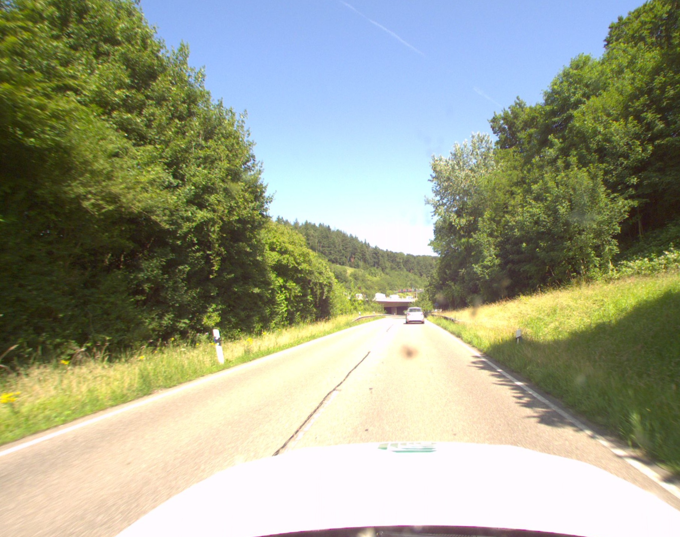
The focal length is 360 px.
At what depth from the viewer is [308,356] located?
1171 cm

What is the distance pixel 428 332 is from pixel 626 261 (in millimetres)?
13234

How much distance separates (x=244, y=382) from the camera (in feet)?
26.3

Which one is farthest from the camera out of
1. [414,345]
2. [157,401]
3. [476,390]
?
[414,345]

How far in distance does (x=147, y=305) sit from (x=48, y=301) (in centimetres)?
315

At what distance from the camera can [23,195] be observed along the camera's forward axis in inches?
315

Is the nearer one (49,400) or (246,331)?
(49,400)

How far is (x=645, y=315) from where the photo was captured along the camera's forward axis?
7718 millimetres

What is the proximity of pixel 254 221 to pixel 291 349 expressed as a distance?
5.11 meters

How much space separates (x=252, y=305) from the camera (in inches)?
697

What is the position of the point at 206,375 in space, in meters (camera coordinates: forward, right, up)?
(9.17, -3.09, -2.54)

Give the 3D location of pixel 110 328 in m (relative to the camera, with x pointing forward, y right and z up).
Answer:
(10.27, -5.67, -1.57)

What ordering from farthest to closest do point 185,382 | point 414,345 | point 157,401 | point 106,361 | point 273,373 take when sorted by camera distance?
point 414,345
point 106,361
point 273,373
point 185,382
point 157,401

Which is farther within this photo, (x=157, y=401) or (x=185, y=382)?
(x=185, y=382)

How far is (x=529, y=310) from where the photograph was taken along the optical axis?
679 inches

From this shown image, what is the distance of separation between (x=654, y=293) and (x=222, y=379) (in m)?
12.6

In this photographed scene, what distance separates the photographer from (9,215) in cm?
803

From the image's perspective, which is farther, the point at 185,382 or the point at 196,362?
the point at 196,362

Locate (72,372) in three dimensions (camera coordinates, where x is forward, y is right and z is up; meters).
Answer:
(8.40, -5.40, -2.17)

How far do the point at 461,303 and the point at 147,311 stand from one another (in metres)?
42.0

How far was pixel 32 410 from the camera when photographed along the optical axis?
5919 mm

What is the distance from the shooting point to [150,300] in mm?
11758

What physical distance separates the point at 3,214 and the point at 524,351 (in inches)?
432
